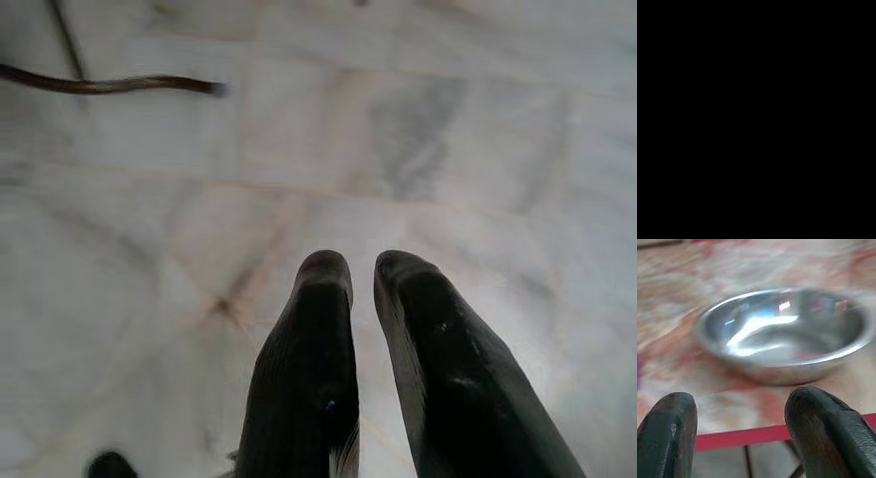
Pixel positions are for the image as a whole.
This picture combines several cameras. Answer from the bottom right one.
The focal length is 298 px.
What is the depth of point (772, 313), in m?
0.343
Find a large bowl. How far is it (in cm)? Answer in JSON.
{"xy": [788, 333], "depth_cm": 33.2}
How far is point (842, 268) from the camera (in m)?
0.548
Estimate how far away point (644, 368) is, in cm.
33.0
